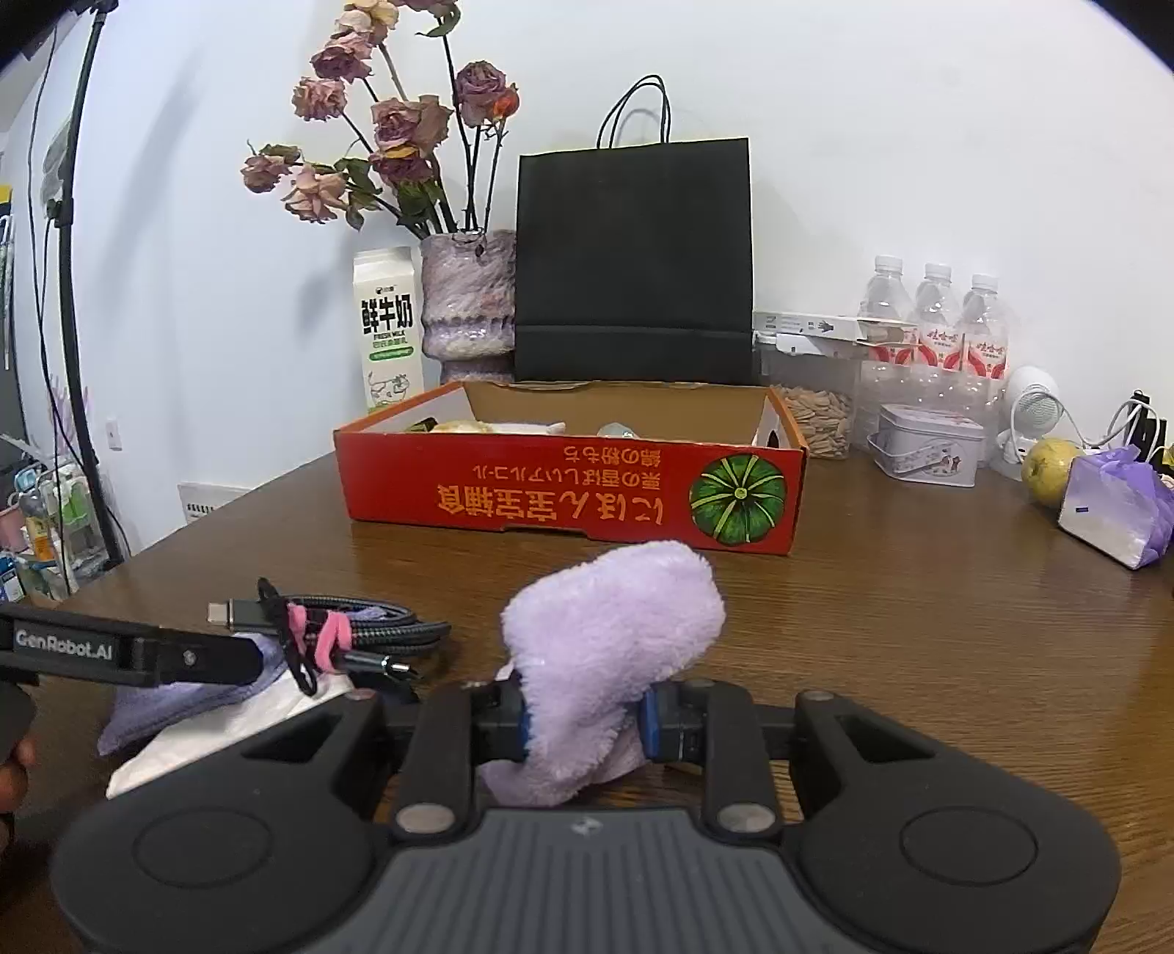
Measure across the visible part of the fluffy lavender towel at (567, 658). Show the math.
Actual size ≈ 3.3 cm
Edge pixels: (502, 620), (637, 700)
Apparent size = √((637 − 502)² + (700 − 620)²) = 157 px
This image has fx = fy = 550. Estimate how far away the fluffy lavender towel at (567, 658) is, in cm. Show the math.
Depth = focal length × actual size ÷ apparent size = 550 × 3.3 ÷ 157 = 11.6 cm
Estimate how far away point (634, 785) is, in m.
0.162
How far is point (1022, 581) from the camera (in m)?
0.286
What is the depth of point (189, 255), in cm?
78.2
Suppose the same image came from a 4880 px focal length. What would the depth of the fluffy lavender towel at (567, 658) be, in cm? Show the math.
Depth = focal length × actual size ÷ apparent size = 4880 × 3.3 ÷ 157 = 102.6 cm
